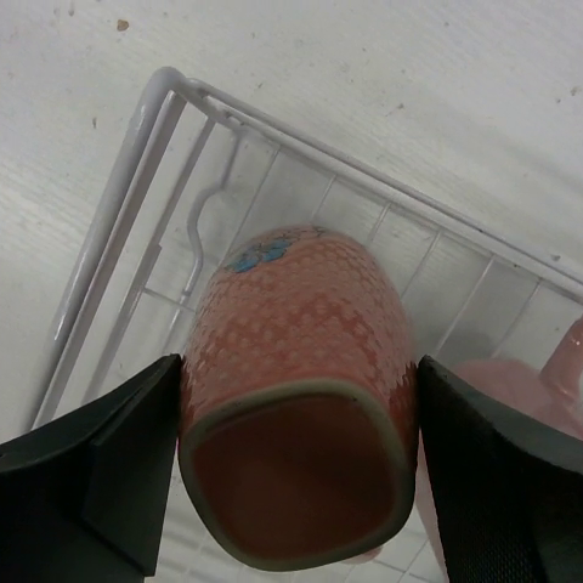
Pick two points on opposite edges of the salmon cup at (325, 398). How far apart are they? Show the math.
Real size ≈ 5.8 cm
Endpoints: (180, 398), (414, 398)
Size in the image = 414 - 180 = 234 px
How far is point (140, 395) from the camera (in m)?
0.108
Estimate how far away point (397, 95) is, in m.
0.232
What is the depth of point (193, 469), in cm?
10.9
